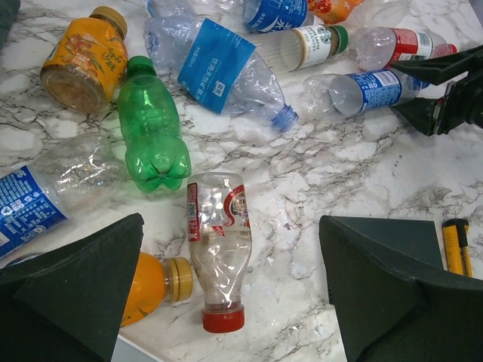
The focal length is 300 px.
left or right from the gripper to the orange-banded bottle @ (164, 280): left
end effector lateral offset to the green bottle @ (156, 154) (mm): 71 to the left
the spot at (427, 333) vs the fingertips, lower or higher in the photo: lower
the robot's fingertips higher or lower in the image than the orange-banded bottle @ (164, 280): higher
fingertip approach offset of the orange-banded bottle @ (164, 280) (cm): 1.9
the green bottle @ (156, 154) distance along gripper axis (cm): 10.8
